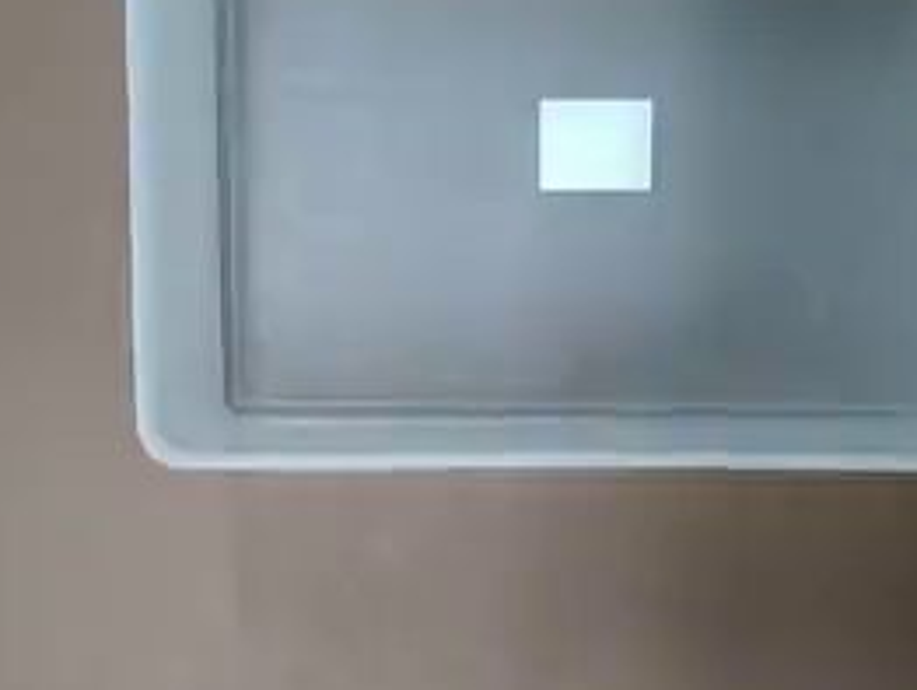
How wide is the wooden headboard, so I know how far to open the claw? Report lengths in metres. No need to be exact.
can't see any wooden headboard
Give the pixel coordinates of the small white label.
column 596, row 145
